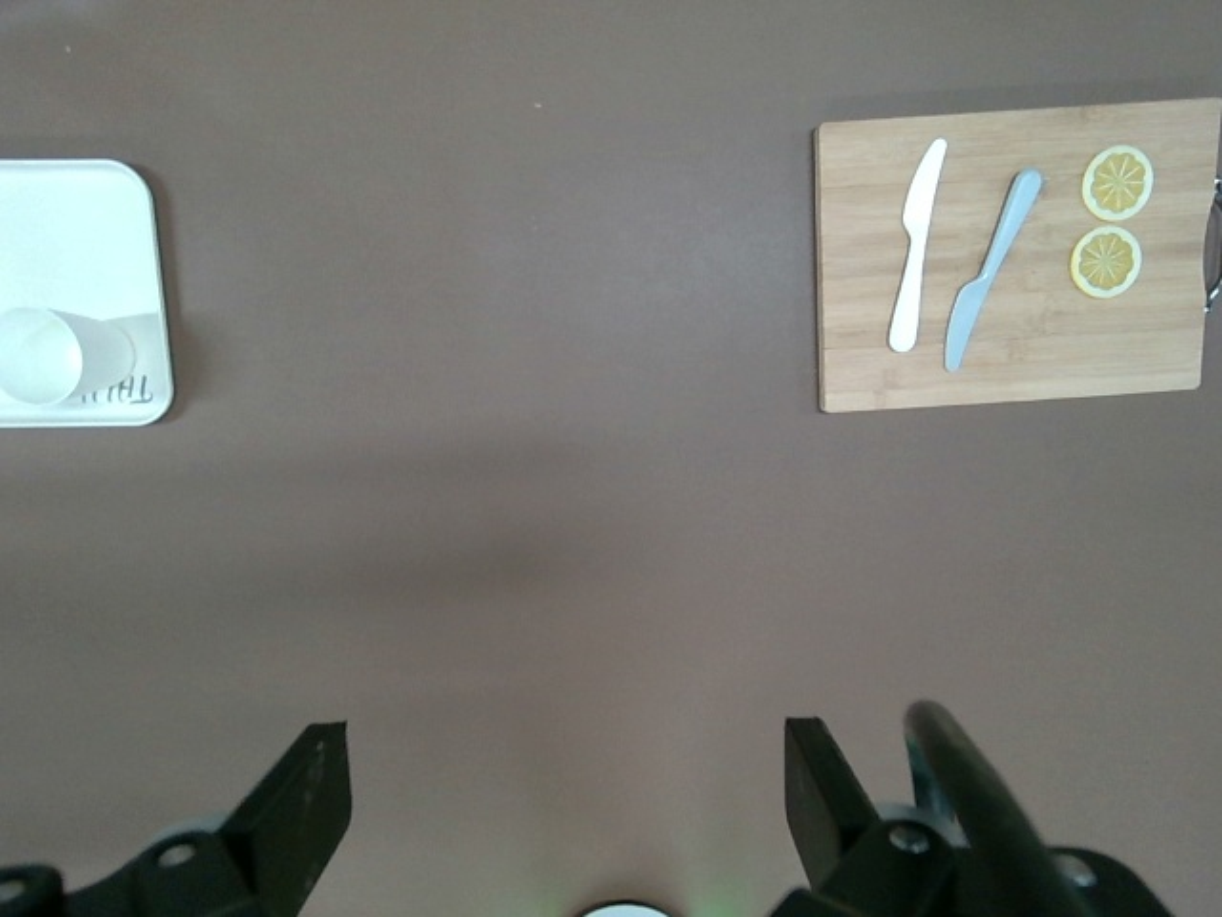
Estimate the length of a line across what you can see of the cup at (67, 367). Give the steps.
True size ≈ 6.4 cm
Edge pixels: (67, 314), (67, 398)
Apparent size = 398 − 314 = 84 px
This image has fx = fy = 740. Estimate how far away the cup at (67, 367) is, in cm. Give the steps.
Depth = focal length × true size ÷ apparent size = 740 × 6.4 ÷ 84 = 56.4 cm
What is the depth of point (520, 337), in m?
0.64
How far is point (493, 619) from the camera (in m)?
0.68
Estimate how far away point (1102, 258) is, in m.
0.62
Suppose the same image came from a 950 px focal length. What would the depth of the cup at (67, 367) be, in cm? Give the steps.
Depth = focal length × true size ÷ apparent size = 950 × 6.4 ÷ 84 = 72.4 cm
